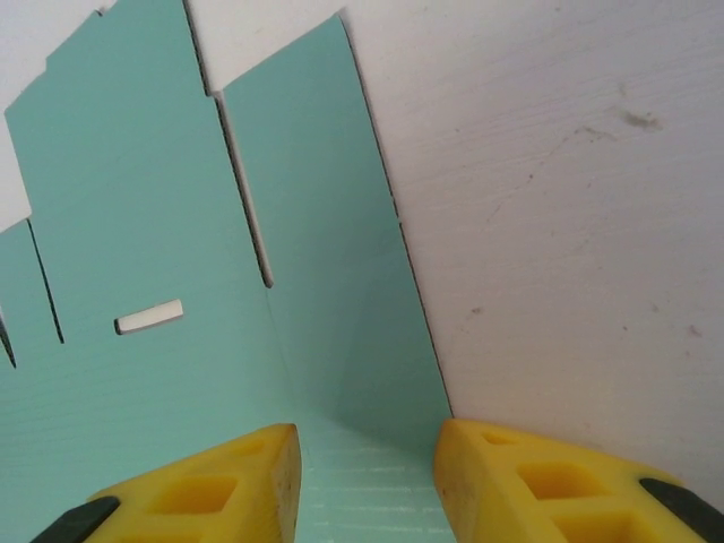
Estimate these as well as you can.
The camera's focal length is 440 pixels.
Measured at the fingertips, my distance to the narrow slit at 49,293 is 123 mm.
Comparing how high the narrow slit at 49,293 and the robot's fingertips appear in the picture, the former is higher.
